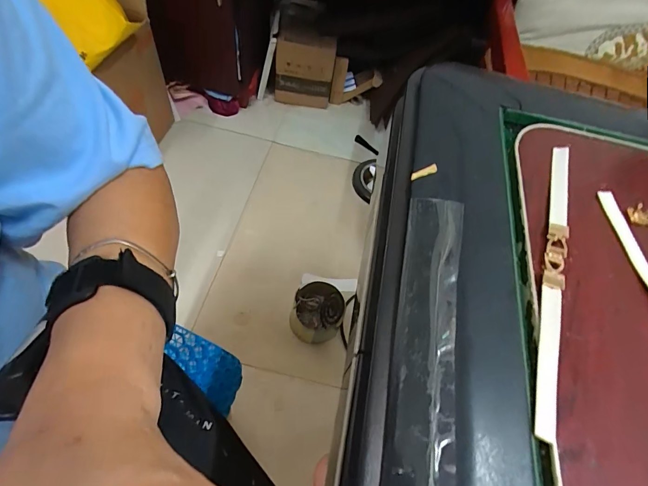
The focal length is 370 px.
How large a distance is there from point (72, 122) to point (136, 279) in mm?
103

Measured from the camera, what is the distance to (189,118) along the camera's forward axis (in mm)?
1321

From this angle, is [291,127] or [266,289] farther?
[291,127]

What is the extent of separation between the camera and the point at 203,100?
1.33 m

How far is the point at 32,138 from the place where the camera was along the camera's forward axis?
200 mm

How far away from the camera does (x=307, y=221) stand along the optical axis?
1239mm

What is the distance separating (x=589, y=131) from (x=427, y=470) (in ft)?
1.00

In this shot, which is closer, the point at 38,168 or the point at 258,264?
the point at 38,168

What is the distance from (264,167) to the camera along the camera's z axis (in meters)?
1.13

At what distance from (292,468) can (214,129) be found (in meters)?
1.08

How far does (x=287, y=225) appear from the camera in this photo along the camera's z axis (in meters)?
1.25

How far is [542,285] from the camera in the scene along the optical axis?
0.22 meters

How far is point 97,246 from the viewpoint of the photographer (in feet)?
0.70

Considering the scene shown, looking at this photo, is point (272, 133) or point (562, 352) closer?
point (562, 352)

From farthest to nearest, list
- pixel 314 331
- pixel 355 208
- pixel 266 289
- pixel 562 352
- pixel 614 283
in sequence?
pixel 355 208 > pixel 266 289 > pixel 314 331 > pixel 614 283 > pixel 562 352

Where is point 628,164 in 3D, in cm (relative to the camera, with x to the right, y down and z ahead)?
(23.9, -6.1, 28.7)

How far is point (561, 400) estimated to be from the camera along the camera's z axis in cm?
18.5

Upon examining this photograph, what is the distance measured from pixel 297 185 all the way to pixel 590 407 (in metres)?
1.04

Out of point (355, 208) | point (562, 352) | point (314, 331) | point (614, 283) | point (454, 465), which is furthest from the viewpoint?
point (355, 208)

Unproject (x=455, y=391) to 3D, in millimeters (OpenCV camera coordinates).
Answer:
(65, 74, 181)

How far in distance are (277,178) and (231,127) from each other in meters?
0.33

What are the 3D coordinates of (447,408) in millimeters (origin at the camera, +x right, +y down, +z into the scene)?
(60, 80, 177)

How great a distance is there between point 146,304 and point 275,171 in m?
0.98
